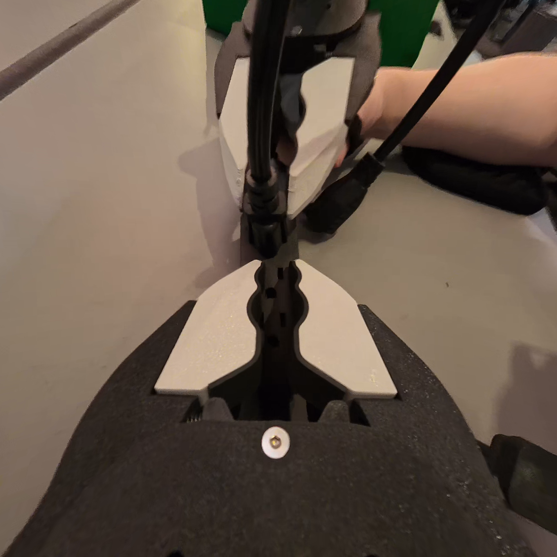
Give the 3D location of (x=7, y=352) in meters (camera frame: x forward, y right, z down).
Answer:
(0.128, -0.148, 0.040)

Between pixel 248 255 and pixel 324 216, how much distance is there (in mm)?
78

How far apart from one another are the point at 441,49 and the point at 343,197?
0.566 m

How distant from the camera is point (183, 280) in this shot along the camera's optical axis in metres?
0.164

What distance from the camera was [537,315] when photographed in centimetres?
21.7

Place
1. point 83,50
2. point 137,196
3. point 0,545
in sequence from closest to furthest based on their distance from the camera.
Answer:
point 0,545 → point 137,196 → point 83,50

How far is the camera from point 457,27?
4.923 feet

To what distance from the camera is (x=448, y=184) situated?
0.265 metres

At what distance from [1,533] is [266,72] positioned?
208 mm

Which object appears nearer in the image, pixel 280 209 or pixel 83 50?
pixel 280 209

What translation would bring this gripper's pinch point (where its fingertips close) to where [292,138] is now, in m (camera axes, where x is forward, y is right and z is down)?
(0.033, 0.011, -0.098)

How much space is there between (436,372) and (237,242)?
17.9cm

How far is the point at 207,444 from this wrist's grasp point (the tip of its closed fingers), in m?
0.105

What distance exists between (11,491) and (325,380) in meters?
0.158

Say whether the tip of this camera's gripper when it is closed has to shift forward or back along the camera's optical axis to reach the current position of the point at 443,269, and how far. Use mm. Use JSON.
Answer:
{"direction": "forward", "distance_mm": 74}

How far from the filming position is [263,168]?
96 millimetres

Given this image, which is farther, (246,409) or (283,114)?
(283,114)

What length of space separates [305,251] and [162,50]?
305 millimetres

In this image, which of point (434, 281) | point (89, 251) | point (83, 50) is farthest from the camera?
point (83, 50)

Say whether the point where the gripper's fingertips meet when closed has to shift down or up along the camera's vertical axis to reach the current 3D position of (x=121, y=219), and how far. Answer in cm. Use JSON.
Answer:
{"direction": "up", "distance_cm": 3.6}

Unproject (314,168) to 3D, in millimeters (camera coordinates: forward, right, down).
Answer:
(121, 18, -57)

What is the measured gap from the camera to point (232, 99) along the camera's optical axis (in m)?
0.135

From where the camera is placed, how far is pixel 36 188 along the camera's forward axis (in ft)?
0.563

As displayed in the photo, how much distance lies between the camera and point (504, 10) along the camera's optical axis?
9.659ft

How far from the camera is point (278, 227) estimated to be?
4.87 inches

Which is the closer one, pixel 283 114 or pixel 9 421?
pixel 9 421

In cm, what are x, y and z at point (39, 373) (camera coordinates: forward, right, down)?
(12.7, -12.9, 5.2)
